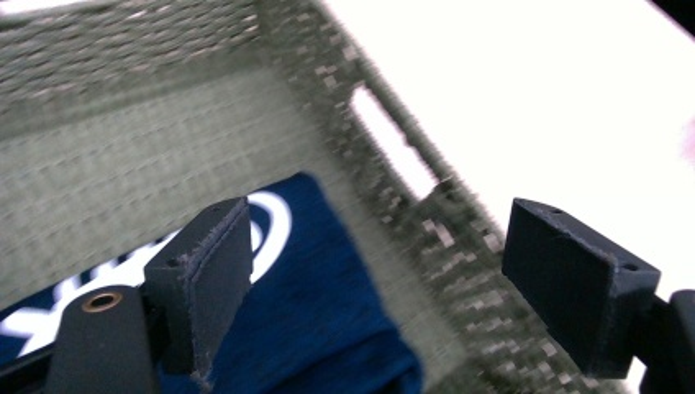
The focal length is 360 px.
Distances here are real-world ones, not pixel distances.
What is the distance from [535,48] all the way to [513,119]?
0.123 metres

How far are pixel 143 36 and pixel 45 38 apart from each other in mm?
61

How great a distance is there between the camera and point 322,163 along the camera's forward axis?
0.291 meters

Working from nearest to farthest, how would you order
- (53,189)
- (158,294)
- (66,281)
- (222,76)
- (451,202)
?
(158,294) → (451,202) → (66,281) → (53,189) → (222,76)

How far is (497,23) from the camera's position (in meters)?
0.425

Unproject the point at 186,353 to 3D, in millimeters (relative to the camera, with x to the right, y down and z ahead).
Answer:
(-31, 30, 68)

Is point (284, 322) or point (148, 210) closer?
point (284, 322)

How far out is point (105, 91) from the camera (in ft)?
0.935

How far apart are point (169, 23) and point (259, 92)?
0.277 feet

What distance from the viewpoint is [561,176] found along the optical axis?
1.124 ft

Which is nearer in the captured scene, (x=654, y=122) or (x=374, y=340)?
(x=374, y=340)

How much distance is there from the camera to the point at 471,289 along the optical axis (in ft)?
0.682

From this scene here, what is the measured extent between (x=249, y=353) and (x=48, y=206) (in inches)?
6.80

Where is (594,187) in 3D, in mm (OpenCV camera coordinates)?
(240, -9, 344)

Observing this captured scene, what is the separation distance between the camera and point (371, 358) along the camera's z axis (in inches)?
8.72

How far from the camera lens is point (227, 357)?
21.1 centimetres

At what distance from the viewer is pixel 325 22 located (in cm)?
21.1
